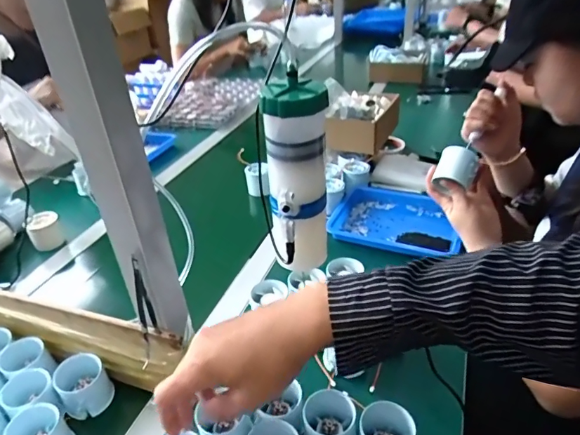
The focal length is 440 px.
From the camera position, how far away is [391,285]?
1.119ft

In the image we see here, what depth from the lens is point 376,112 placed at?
37.85 inches

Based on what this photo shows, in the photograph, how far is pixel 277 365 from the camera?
0.34 m

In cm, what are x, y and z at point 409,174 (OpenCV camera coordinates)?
(24.5, -8.9, 90.9)

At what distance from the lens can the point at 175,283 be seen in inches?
17.95

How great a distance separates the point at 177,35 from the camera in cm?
202.1

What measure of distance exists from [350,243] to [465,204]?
216mm

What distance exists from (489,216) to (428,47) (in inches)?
58.11

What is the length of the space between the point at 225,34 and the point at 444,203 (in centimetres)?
162.8

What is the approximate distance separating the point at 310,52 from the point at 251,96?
3.883 feet

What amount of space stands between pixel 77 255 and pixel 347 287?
68.5cm

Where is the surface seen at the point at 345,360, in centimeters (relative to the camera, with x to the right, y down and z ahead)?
(4.3, 11.1, 34.1)

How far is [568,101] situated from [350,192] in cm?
42.3

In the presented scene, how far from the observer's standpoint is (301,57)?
8.490 ft

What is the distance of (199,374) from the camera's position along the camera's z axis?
0.34 m

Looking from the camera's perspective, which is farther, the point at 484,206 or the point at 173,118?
the point at 173,118

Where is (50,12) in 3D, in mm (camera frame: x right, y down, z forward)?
(-166, -143, 304)

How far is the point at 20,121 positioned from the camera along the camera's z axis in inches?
18.64

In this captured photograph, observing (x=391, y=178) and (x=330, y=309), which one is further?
(x=391, y=178)

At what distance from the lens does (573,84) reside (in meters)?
0.49

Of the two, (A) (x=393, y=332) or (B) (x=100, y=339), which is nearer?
(A) (x=393, y=332)

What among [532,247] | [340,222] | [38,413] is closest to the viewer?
[532,247]

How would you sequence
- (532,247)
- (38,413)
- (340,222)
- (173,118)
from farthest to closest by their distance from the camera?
1. (173,118)
2. (340,222)
3. (38,413)
4. (532,247)
